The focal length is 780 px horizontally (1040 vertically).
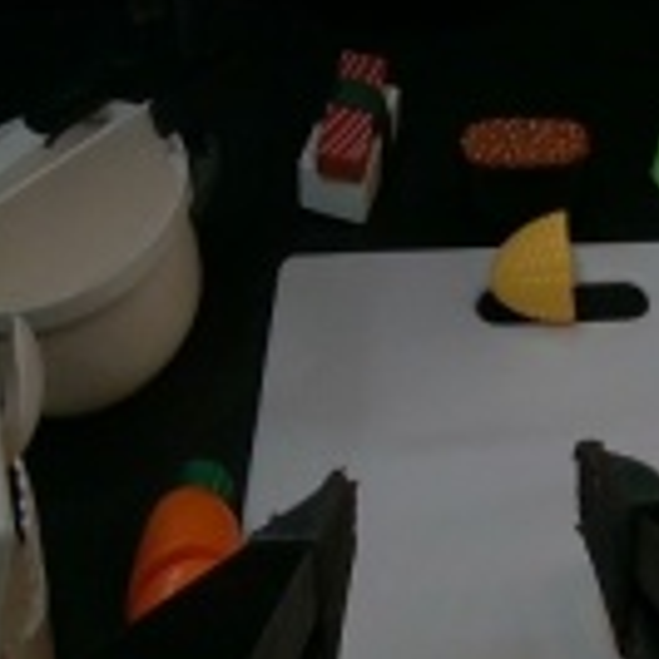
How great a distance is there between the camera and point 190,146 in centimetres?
34.6

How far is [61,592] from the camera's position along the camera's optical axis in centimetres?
27.9

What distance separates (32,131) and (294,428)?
0.147 meters

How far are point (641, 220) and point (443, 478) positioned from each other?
0.481 ft

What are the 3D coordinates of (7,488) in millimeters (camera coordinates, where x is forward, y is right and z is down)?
(191, -73, 28)

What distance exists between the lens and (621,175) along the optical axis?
36.9 cm

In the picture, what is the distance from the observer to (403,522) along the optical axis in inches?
10.79

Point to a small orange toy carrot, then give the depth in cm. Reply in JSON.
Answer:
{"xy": [180, 542], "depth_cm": 25.1}

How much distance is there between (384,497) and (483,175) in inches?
5.23

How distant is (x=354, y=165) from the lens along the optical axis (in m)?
0.362

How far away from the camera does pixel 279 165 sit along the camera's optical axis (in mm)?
405

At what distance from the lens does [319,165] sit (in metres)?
0.368

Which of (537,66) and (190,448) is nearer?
(190,448)

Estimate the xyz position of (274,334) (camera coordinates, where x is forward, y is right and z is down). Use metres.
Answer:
(0.336, -0.022, 0.002)

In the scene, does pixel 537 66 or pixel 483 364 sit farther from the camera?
pixel 537 66

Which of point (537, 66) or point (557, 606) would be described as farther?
point (537, 66)

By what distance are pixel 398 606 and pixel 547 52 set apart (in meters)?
0.284

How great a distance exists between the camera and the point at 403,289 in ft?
1.120
